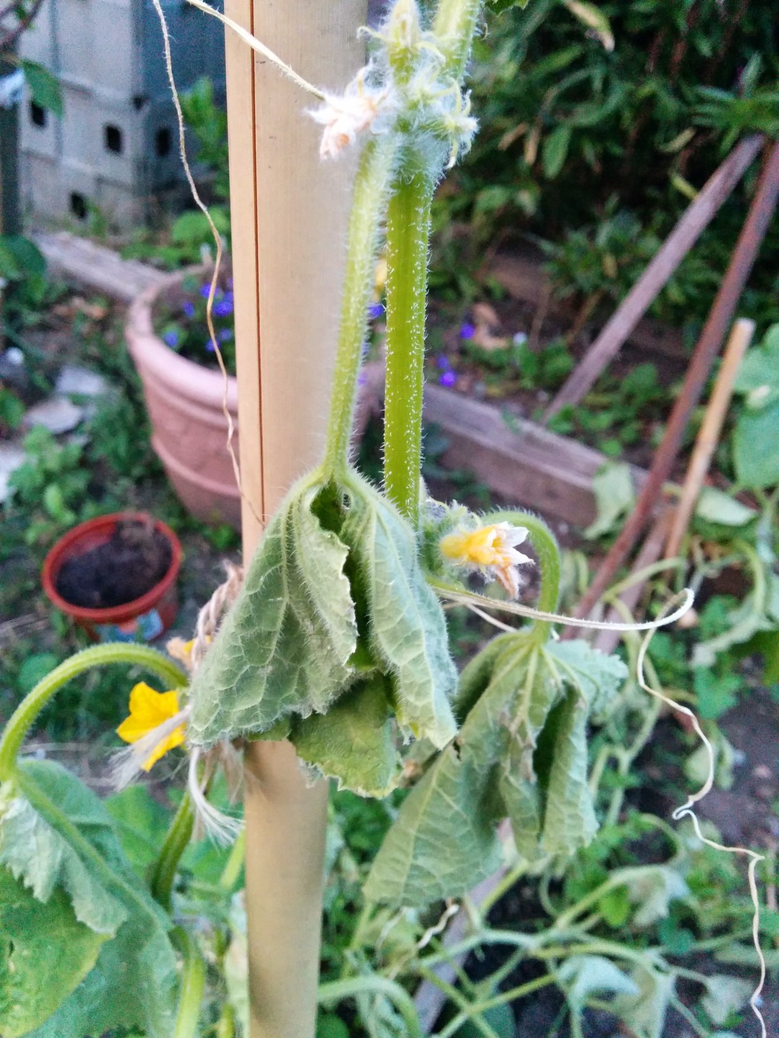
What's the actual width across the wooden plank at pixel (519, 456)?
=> about 0.4ft
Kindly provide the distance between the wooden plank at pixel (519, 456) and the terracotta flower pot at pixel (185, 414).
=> about 1.8ft
